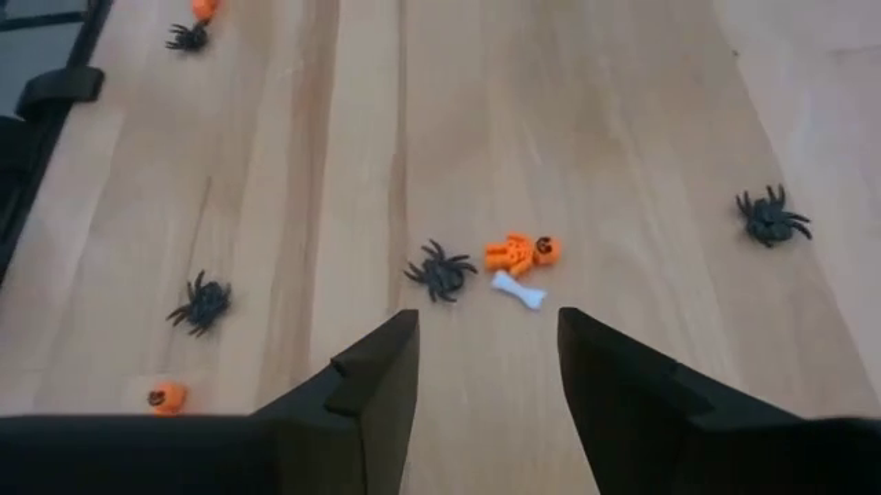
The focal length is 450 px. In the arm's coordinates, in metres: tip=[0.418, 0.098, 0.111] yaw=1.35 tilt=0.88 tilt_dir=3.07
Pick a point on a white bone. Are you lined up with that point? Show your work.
White bone: pixel (519, 288)
Going straight down, the gripper lands at: (509, 406)
Offset right in the image ≈ 0.009 m
Offset up in the image ≈ 0.052 m
Image right, in the arm's axes = (cos(yaw), sin(yaw)) = (cos(1.35), sin(1.35)) = (0.219, 0.976)
Image up, in the arm's axes = (-sin(yaw), cos(yaw)) = (-0.976, 0.219)
Move = offset right × image right + offset up × image up = 0.009 × (0.219, 0.976) + 0.052 × (-0.976, 0.219) = (-0.049, 0.020) m
New position = tip + move = (0.418, 0.098) + (-0.049, 0.020) = (0.369, 0.118) m
Distance to move = √((-0.049)² + 0.020²) = 0.053 m
Lined up (within 0.02 m)? 0.053 ≥ 0.02, so no
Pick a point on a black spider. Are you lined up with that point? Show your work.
Black spider: pixel (441, 270)
Going straight down, the gripper lands at: (509, 406)
Offset right in the image ≈ -0.029 m
Offset up in the image ≈ 0.064 m
Image right, in the arm's axes = (cos(yaw), sin(yaw)) = (cos(1.35), sin(1.35)) = (0.219, 0.976)
Image up, in the arm's axes = (-sin(yaw), cos(yaw)) = (-0.976, 0.219)
Move = offset right × image right + offset up × image up = -0.029 × (0.219, 0.976) + 0.064 × (-0.976, 0.219) = (-0.069, -0.014) m
New position = tip + move = (0.418, 0.098) + (-0.069, -0.014) = (0.349, 0.084) m
Distance to move = √((-0.069)² + (-0.014)²) = 0.070 m
Lined up (within 0.02 m)? 0.070 ≥ 0.02, so no
